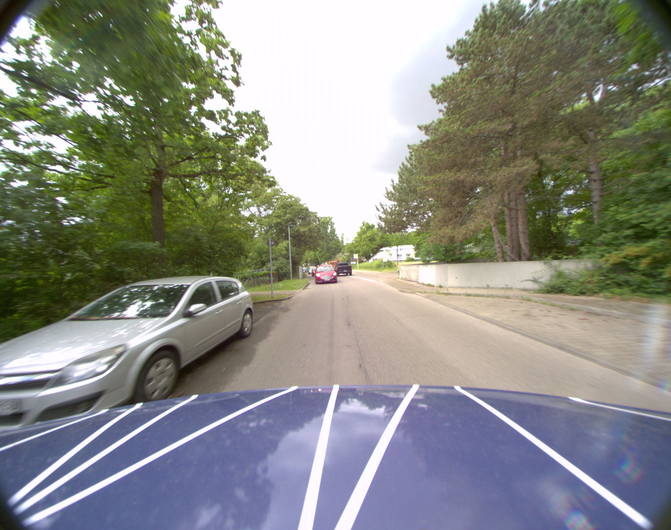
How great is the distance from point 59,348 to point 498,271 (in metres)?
12.2

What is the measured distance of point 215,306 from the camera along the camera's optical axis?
4.36 m

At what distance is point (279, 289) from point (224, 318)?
11.7 metres

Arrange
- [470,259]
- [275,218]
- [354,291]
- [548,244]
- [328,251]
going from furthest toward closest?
1. [328,251]
2. [275,218]
3. [470,259]
4. [548,244]
5. [354,291]

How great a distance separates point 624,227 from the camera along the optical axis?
7167mm

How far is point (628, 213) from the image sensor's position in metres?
7.20

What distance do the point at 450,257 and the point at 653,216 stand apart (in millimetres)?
15279

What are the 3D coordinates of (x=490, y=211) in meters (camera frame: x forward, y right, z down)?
(8.65, 5.64, -2.04)

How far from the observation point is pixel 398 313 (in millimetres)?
7816

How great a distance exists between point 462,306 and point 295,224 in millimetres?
23287

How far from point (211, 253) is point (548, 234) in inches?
904

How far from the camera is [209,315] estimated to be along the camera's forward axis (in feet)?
13.0

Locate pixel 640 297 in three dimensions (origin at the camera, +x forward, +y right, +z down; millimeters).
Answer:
(6510, 8381, 840)

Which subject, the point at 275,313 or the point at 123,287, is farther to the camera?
the point at 275,313

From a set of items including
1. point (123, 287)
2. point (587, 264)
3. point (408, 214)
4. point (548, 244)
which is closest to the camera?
point (123, 287)

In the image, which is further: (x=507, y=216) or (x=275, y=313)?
(x=507, y=216)

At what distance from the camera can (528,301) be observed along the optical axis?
7.70 m

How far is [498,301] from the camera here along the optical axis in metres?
8.46

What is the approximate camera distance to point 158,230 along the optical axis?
7.78 metres

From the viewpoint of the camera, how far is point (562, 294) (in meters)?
7.98

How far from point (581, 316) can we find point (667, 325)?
1.41 m

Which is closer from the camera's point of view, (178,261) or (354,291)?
(178,261)

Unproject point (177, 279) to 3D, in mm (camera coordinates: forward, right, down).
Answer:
(7719, -5219, 374)
